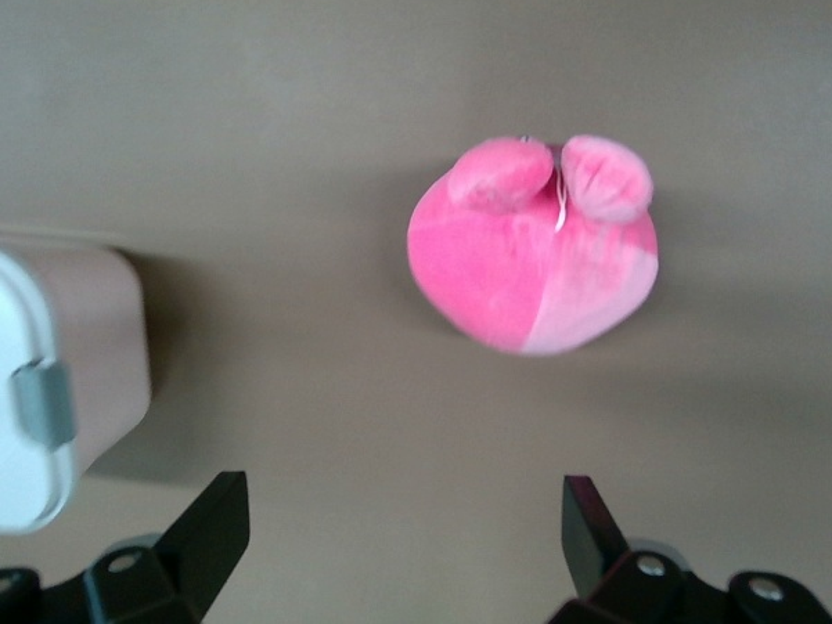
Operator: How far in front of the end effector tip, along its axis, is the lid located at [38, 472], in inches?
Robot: Approx. 9.3 in.
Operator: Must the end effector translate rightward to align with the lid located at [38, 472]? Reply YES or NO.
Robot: NO
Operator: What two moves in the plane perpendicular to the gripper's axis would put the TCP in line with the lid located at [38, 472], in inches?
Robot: Left: 11.8 in; down: 4.1 in.
